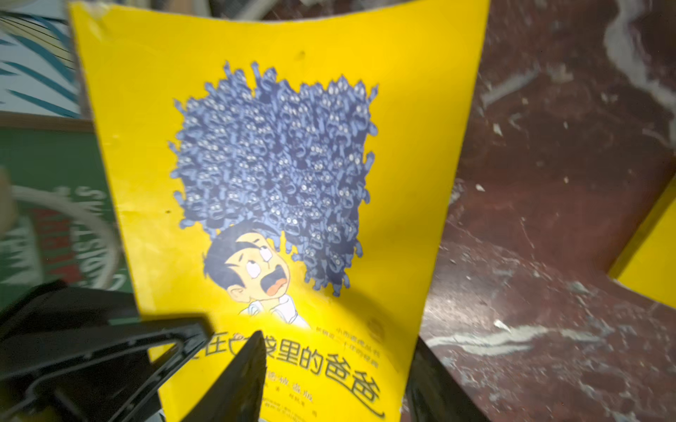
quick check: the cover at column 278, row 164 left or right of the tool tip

Left.

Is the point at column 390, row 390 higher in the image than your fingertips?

No.

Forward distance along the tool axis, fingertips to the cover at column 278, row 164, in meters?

About 0.035 m.

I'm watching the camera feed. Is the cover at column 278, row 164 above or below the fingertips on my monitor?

Above.

